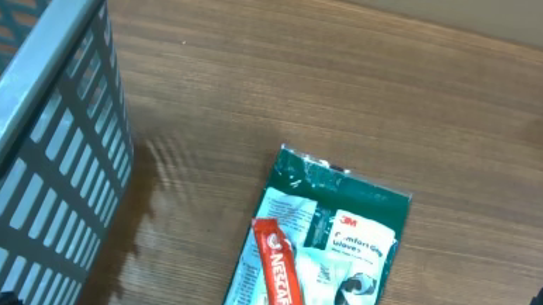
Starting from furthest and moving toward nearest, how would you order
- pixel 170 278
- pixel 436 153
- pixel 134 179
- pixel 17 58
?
pixel 436 153, pixel 134 179, pixel 170 278, pixel 17 58

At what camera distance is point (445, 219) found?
17.72 inches

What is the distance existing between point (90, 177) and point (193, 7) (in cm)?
29.5

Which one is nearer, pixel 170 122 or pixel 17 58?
pixel 17 58

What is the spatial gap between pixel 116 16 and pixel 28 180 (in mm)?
350

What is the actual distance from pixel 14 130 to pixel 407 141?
39.8cm

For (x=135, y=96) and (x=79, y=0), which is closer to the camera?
(x=79, y=0)

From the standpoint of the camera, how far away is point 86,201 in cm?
30.8

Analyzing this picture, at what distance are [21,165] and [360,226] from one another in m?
0.30

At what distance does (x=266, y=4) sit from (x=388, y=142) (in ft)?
0.71

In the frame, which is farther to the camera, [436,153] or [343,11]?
[343,11]

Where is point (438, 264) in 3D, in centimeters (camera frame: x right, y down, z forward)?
(16.1, 10.8, 43.2)

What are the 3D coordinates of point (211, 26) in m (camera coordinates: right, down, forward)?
(-0.067, -0.143, 0.522)

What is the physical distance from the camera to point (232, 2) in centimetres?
53.8

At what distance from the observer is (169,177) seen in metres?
0.45

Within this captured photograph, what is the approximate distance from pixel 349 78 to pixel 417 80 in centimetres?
7.9

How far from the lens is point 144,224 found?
429mm

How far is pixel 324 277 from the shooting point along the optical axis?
383 mm

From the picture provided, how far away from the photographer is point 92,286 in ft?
1.33

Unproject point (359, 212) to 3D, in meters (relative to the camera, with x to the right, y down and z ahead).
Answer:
(0.084, 0.058, 0.433)

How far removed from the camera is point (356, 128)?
1.586 ft

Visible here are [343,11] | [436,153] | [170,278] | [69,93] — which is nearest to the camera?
[69,93]

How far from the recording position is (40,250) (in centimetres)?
25.4
